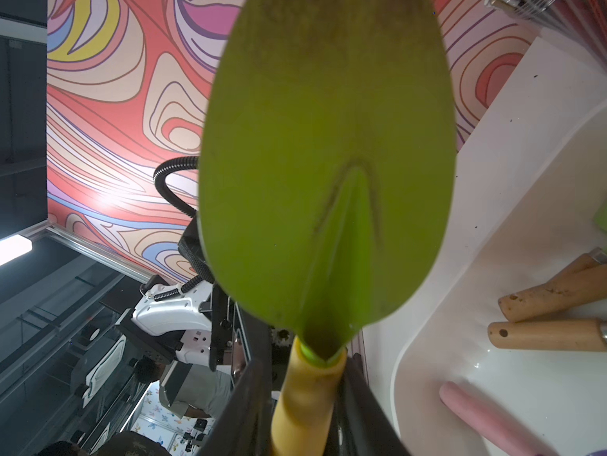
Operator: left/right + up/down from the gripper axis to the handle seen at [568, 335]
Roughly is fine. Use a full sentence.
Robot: Aligning the claw with the handle seen at [568, 335] in the gripper's own frame takes 8 inches to the right and 3 inches down.
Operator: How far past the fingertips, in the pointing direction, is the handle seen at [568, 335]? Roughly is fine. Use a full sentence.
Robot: In the gripper's forward direction, the gap from the tips to the handle seen at [568, 335] measures 4 inches.
